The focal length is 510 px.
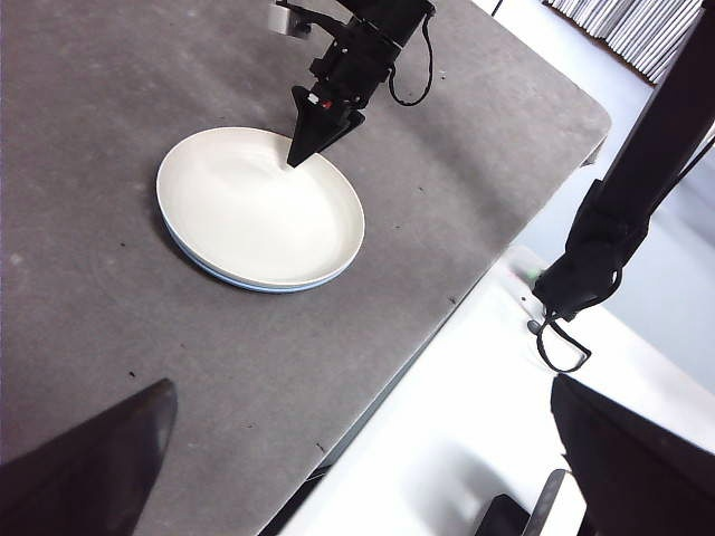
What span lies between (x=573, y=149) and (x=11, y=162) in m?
0.770

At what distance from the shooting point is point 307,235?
1.734 ft

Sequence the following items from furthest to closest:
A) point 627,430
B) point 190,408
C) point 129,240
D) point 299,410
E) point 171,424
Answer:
point 129,240 > point 299,410 > point 190,408 > point 171,424 > point 627,430

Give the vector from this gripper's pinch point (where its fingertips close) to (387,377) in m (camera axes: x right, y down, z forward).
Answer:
(0.019, 0.074, 0.356)

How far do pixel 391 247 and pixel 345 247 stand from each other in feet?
0.227

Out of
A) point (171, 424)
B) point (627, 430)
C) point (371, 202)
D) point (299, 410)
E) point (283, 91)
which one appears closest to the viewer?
point (627, 430)

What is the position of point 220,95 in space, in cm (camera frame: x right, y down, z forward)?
(-17.4, -20.8, 60.9)

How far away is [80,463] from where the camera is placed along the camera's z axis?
8.7cm

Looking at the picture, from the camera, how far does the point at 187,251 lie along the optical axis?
465 mm

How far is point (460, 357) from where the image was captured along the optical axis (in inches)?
20.56

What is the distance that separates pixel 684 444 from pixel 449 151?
66.1 cm

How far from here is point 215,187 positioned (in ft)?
1.704

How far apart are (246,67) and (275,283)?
13.28 inches

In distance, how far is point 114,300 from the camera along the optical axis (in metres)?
0.424

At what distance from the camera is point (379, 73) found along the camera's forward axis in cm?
49.9

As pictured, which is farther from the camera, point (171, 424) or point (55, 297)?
point (55, 297)

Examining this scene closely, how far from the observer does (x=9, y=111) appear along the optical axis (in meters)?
0.489

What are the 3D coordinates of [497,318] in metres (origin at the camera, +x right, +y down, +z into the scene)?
(0.148, 0.056, 0.569)

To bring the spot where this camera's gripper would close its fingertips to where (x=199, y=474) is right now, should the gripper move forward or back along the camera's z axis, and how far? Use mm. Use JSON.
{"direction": "forward", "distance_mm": 254}

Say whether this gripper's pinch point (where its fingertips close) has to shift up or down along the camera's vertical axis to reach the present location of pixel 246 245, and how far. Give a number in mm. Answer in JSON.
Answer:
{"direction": "up", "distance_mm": 53}

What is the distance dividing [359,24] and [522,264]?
1.110ft

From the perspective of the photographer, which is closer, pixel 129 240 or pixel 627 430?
pixel 627 430

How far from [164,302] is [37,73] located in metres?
0.299

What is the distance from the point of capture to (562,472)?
39.4 cm

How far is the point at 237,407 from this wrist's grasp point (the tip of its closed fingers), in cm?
32.0

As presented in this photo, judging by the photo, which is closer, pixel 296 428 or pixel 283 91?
pixel 296 428

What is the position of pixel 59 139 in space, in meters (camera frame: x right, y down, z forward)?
(-0.296, -0.125, 0.493)
